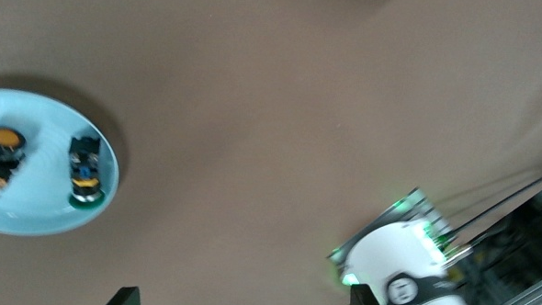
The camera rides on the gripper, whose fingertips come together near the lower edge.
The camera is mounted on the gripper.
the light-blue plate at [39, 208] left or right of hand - Left.
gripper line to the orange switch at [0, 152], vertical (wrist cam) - Up 2.0 in.
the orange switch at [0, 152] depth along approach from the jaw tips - 7.3 in.
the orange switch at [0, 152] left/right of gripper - Left.
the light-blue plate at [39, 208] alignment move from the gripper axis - Left 10.6 in, then down 0.9 in.
